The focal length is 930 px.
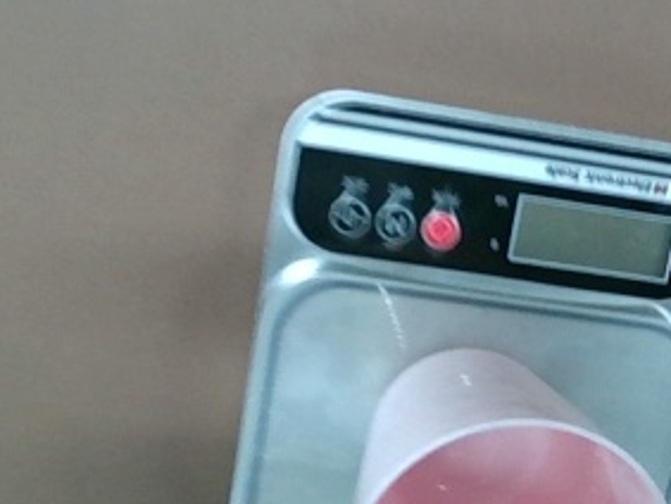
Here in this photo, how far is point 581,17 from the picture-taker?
0.294 meters

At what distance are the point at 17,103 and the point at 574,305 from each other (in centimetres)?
18.8

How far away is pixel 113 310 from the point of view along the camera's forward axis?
0.316 metres

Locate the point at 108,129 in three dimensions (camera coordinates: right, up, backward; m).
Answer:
(-0.073, 0.040, -0.301)

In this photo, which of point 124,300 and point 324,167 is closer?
point 324,167

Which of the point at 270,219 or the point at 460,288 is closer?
the point at 460,288

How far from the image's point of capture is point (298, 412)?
29.1 centimetres

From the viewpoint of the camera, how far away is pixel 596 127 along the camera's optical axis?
302 millimetres

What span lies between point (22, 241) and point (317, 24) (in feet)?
0.392

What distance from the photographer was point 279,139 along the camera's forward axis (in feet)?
0.992

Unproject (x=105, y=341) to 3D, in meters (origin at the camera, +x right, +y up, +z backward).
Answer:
(-0.076, -0.030, -0.318)

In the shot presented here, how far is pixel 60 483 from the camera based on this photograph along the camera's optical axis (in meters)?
0.330

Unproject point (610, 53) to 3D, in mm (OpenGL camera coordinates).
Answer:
(91, 66, -297)

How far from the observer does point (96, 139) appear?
30.2 cm

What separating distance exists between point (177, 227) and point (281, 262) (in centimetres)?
4.0

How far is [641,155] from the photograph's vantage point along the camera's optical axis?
0.940ft

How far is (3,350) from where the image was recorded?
318mm

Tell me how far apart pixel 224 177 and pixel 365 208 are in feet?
0.162

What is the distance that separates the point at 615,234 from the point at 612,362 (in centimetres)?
4.1

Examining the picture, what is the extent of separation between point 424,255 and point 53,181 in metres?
0.122
